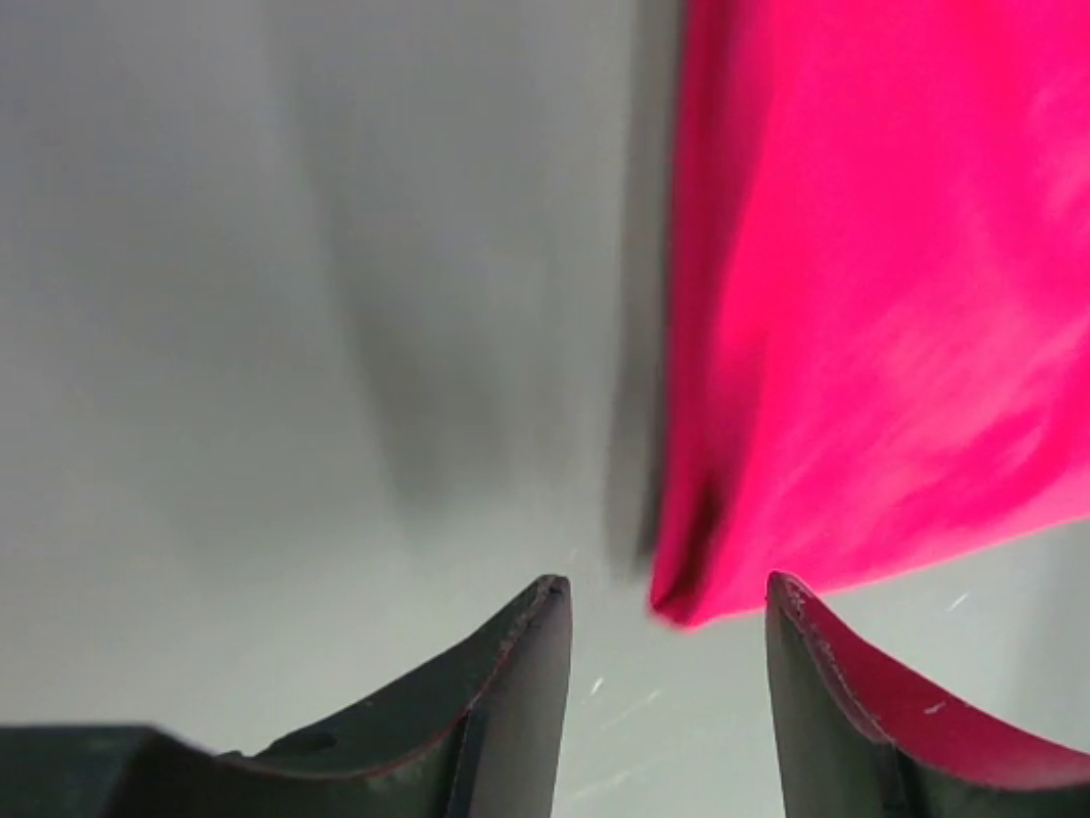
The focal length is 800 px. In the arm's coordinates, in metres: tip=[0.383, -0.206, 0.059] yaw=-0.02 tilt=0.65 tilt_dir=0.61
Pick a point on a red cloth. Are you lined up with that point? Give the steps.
Red cloth: pixel (980, 225)
Where the gripper would land if it went straight down: (573, 504)
Offset right in the image ≈ 0.096 m
Offset up in the image ≈ 0.054 m
Image right, in the arm's axes = (cos(yaw), sin(yaw)) = (cos(-0.02), sin(-0.02)) = (1.000, -0.020)
Image up, in the arm's axes = (-sin(yaw), cos(yaw)) = (0.020, 1.000)
Move = offset right * image right + offset up * image up = 0.096 * (1.000, -0.020) + 0.054 * (0.020, 1.000) = (0.097, 0.052) m
Target = tip + move = (0.383, -0.206) + (0.097, 0.052) = (0.480, -0.154) m
Distance to move = sqrt(0.097^2 + 0.052^2) = 0.110 m
Lined up (within 0.02 m)? 0.110 >= 0.02, so no
